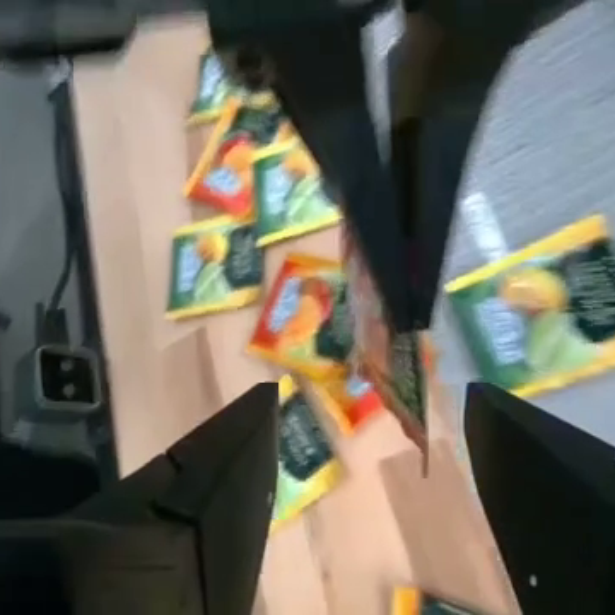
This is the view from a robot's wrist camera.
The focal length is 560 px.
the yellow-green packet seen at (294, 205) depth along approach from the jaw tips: 24.6 centimetres
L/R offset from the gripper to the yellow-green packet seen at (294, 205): 3.2 centimetres left
